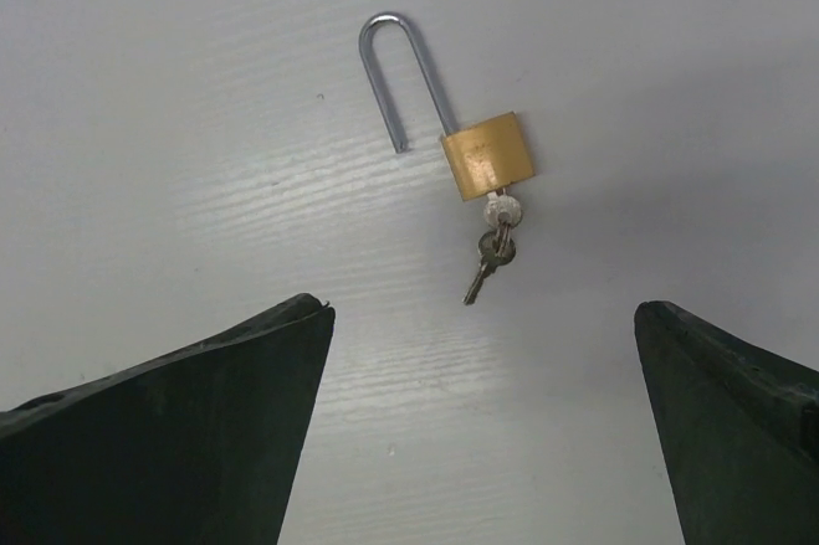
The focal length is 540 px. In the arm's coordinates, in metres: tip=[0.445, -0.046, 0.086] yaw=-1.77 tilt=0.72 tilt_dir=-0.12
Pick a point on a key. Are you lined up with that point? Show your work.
Key: at (495, 252)
Spot straight below the gripper: (494, 259)
Offset right in the image ≈ 0.000 m
Offset up in the image ≈ 0.003 m
Image right, in the arm's axes = (cos(yaw), sin(yaw)) = (cos(-1.77), sin(-1.77)) = (-0.198, -0.980)
Image up, in the arm's axes = (-sin(yaw), cos(yaw)) = (0.980, -0.198)
Move = offset right · image right + offset up · image up = 0.000 · (-0.198, -0.980) + 0.003 · (0.980, -0.198) = (0.003, -0.001) m
Goal = tip + move = (0.445, -0.046) + (0.003, -0.001) = (0.448, -0.047) m
Length of the move = √(0.003² + (-0.001)²) = 0.003 m
Lined up (within 0.02 m)? 0.003 < 0.02, so yes
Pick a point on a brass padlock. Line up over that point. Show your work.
Brass padlock: at (487, 153)
Spot straight below the gripper: (494, 259)
Offset right in the image ≈ -0.003 m
Offset up in the image ≈ 0.044 m
Image right, in the arm's axes = (cos(yaw), sin(yaw)) = (cos(-1.77), sin(-1.77)) = (-0.198, -0.980)
Image up, in the arm's axes = (-sin(yaw), cos(yaw)) = (0.980, -0.198)
Move = offset right · image right + offset up · image up = -0.003 · (-0.198, -0.980) + 0.044 · (0.980, -0.198) = (0.044, -0.006) m
Goal = tip + move = (0.445, -0.046) + (0.044, -0.006) = (0.489, -0.052) m
Length of the move = √(0.044² + (-0.006)²) = 0.044 m
Lined up already (within 0.02 m)? 0.044 ≥ 0.02, so no
